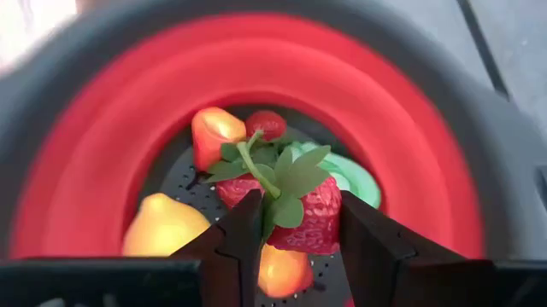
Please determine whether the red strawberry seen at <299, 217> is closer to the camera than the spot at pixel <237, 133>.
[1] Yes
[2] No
1
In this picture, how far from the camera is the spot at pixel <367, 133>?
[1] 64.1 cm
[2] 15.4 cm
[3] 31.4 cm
2
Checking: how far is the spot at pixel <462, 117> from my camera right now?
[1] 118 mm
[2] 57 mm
1
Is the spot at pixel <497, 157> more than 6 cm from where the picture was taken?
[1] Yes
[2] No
1
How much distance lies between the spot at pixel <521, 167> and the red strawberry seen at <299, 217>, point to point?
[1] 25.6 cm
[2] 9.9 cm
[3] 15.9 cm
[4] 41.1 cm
2
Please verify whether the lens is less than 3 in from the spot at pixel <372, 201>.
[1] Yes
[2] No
2
